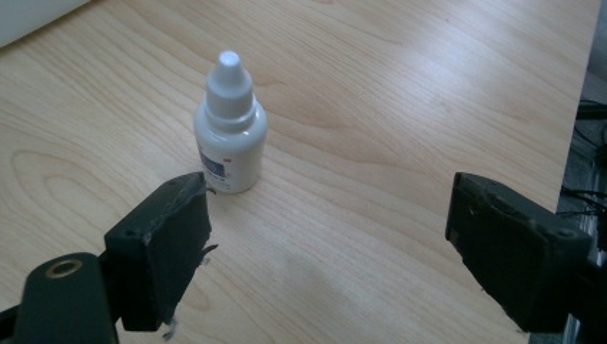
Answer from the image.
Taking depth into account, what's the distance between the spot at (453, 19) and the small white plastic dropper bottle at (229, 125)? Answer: 9.8 inches
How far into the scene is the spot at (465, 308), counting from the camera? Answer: 6.4 inches
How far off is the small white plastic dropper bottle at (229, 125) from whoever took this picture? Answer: 4.7 inches
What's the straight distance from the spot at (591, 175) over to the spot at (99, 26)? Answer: 55.0 inches
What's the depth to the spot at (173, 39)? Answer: 8.0 inches
